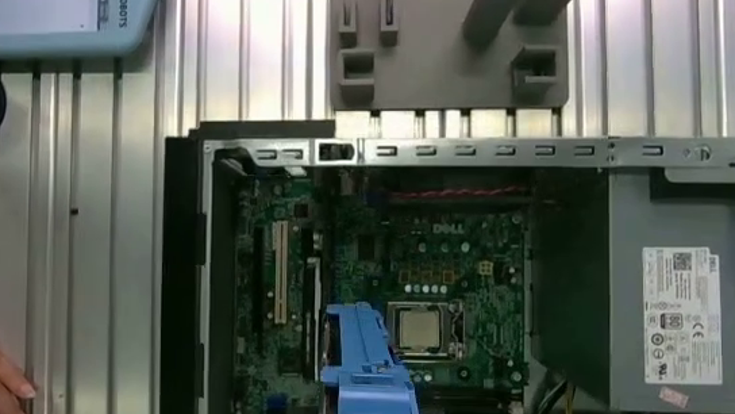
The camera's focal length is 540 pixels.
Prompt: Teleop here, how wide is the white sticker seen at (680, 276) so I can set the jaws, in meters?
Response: Roughly 0.042 meters.

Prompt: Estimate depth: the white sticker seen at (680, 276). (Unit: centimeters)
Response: Close to 30.5 centimeters.

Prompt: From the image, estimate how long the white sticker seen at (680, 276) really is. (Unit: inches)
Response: Around 3.1 inches, longest side.

